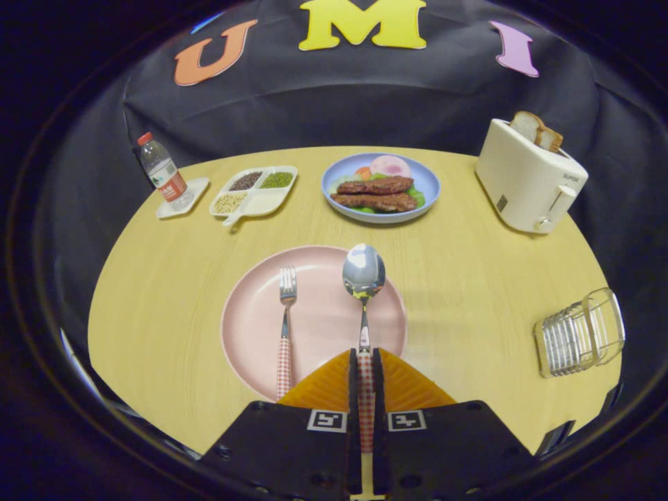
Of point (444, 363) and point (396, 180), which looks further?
point (396, 180)

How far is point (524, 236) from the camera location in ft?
0.969

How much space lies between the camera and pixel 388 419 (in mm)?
55

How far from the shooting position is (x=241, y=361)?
0.674 ft

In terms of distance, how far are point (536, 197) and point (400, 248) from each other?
0.242 metres

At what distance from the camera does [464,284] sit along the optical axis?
10.12 inches

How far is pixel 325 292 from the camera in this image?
267mm

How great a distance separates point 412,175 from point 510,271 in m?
0.279

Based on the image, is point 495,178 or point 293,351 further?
point 495,178

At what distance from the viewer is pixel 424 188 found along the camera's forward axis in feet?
1.230

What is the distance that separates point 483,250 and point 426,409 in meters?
0.312

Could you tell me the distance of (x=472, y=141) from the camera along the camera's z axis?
51.7 centimetres

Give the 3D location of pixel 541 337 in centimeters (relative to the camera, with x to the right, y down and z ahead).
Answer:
(24.9, 12.6, 16.4)

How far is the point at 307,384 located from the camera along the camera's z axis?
0.311ft

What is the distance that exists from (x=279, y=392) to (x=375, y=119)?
69.4 cm

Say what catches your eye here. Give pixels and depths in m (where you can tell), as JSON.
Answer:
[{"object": "pink plate", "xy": [323, 326], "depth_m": 0.240}, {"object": "divided white tray", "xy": [269, 202], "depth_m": 0.383}, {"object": "wire cutlery holder", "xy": [578, 334]}, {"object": "white toaster", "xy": [529, 184], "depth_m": 0.222}, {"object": "fork", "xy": [284, 326], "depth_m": 0.235}, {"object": "water bottle", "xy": [161, 174]}]

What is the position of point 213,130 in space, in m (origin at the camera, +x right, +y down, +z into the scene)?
(-0.419, -0.443, 0.544)

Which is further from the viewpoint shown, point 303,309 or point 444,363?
point 303,309
